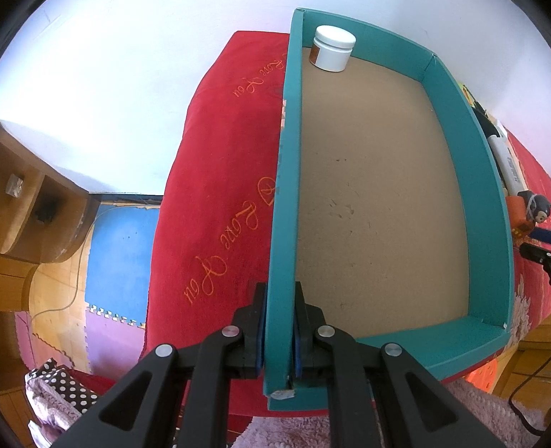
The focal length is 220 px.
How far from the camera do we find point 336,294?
0.152m

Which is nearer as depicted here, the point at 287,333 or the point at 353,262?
the point at 287,333

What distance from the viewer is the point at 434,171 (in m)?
0.186

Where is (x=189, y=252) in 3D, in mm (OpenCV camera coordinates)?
(-66, 22, 160)

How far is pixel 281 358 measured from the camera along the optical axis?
8.1 cm

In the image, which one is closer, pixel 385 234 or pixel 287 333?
pixel 287 333

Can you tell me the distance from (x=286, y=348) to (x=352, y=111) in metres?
0.219

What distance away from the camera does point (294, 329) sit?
8.9cm

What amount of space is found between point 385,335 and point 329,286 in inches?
2.52

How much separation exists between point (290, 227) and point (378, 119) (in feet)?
0.597

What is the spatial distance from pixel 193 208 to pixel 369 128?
18.3 centimetres

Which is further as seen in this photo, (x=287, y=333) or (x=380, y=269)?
(x=380, y=269)

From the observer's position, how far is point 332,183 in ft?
0.571

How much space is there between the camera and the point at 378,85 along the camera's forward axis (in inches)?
8.47

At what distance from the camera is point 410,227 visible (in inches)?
6.63

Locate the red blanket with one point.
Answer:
(216, 192)

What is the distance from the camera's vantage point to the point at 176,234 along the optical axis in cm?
16.5

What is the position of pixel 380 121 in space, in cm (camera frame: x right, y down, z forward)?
(11.1, -11.2, 19.7)
